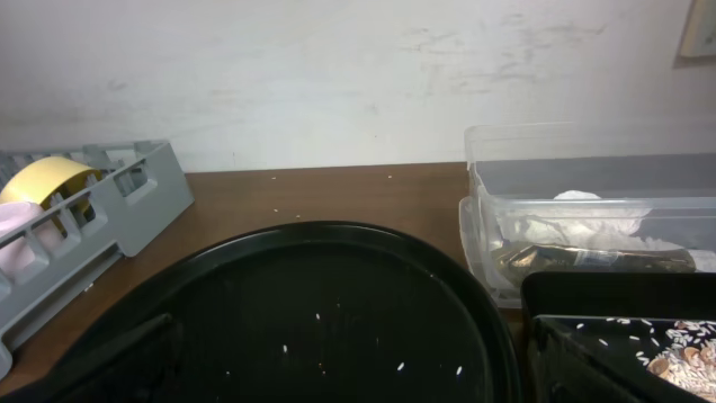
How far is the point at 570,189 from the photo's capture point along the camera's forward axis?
0.48 metres

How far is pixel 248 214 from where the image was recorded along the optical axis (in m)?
0.53

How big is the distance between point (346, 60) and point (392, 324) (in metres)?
0.41

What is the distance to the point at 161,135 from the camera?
67.1 cm

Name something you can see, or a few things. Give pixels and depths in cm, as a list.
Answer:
- plain white wall (333, 66): 56.4 cm

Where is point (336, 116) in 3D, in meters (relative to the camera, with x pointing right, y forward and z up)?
(-0.036, 0.603, 0.140)

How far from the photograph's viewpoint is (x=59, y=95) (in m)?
0.66

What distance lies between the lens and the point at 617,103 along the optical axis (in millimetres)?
527

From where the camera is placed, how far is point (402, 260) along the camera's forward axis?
391 mm

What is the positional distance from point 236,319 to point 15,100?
70.6 centimetres

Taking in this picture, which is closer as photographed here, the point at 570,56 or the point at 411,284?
the point at 411,284

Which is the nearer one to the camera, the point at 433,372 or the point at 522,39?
the point at 433,372

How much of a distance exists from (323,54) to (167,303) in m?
0.41

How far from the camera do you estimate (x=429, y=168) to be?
597 mm

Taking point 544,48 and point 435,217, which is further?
point 544,48

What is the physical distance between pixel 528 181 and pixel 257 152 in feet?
1.47

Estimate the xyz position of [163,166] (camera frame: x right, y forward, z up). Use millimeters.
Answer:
(-281, 523, 51)

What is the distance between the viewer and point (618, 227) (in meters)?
0.27
